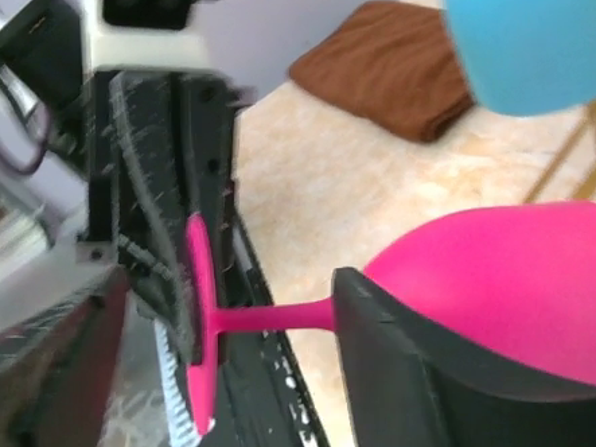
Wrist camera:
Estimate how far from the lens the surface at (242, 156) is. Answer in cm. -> About 70.8 centimetres from the camera.
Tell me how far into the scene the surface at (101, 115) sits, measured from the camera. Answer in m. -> Maybe 0.223 metres.
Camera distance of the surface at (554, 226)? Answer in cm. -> Depth: 20.4 centimetres.
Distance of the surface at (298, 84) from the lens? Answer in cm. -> Around 73.3 centimetres.
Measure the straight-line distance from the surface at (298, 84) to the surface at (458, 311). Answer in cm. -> Roughly 59.2 centimetres.
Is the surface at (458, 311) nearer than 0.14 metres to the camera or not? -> No.
